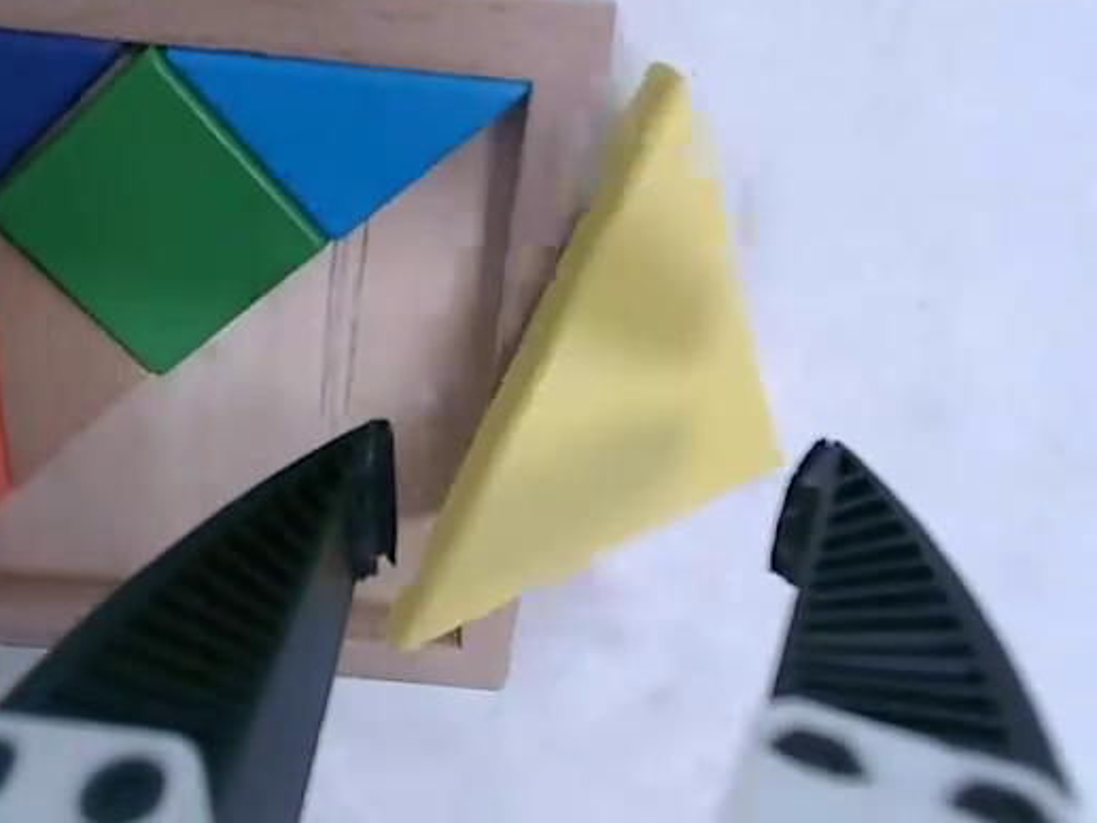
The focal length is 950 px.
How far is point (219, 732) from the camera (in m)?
0.080
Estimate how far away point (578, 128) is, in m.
0.132
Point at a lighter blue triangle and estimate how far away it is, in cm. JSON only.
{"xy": [334, 121], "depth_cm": 13.0}
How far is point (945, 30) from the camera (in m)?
0.127
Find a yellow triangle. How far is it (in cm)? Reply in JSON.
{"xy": [622, 378], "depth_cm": 14.8}
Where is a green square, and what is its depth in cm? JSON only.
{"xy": [145, 208], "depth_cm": 13.5}
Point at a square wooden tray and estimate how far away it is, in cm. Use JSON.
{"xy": [565, 121], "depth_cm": 13.1}
